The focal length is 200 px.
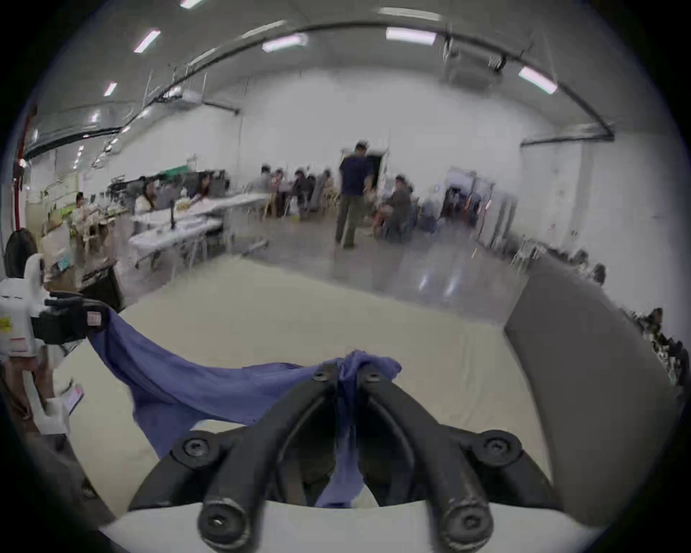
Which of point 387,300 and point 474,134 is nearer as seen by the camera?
point 387,300

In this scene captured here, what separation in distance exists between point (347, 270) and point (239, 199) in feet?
5.675

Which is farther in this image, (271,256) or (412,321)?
(271,256)

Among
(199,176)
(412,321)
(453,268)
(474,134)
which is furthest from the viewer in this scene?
(474,134)

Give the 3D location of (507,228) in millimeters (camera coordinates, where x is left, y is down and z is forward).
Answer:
(-4713, -1409, 4638)

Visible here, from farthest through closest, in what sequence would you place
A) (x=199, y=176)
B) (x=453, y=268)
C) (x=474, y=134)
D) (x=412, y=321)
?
(x=474, y=134) → (x=453, y=268) → (x=199, y=176) → (x=412, y=321)

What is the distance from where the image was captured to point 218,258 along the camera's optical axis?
132.0 cm

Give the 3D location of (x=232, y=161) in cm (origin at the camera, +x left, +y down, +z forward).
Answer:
(477.1, -487.8, 688.2)

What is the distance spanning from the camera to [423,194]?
5928 mm

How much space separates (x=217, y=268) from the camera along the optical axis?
3.908 ft

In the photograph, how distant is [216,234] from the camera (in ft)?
8.674

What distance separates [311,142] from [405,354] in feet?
24.080

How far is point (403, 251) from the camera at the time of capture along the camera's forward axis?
12.761ft

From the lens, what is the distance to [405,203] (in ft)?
11.713

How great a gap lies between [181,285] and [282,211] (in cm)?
449.2

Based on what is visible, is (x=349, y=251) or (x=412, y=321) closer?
(x=412, y=321)

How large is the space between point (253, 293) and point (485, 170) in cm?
730.1

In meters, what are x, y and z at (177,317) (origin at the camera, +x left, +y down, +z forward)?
(0.783, 0.189, 0.731)

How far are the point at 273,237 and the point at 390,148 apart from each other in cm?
476.4

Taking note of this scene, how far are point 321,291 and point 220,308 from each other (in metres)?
0.549

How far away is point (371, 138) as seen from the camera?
557.4cm

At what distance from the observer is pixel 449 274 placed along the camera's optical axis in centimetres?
326.7

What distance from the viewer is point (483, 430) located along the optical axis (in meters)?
0.453
